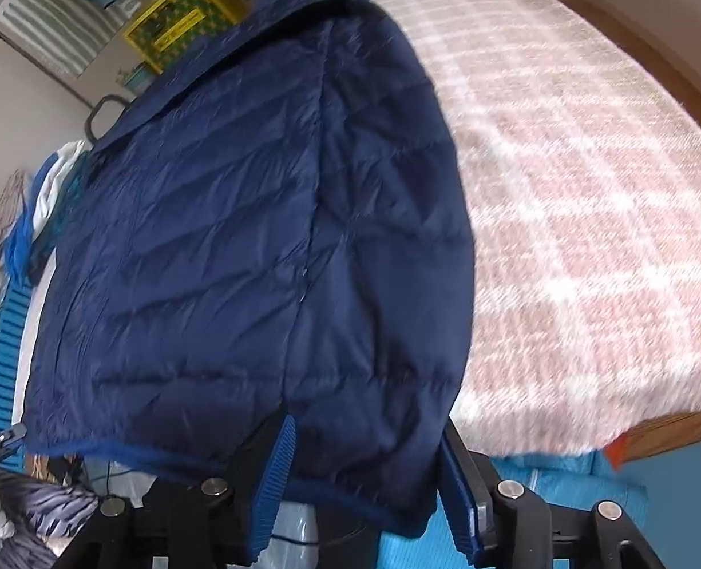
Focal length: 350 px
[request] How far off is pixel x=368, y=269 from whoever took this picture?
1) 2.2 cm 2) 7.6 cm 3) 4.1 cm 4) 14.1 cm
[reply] 4
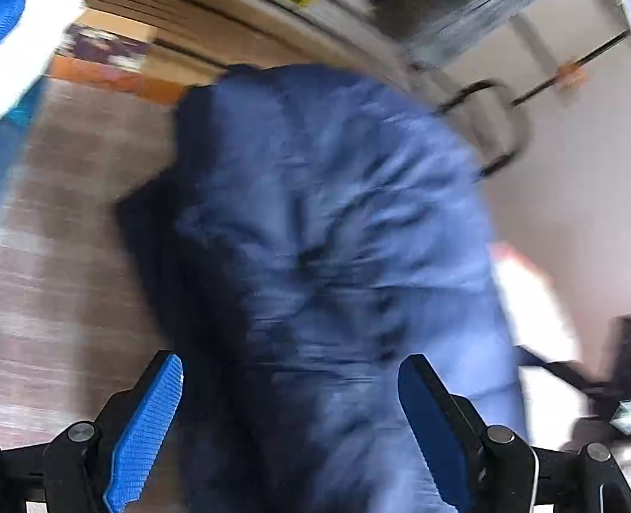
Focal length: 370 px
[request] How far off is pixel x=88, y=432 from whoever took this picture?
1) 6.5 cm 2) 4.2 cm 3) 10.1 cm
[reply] 1
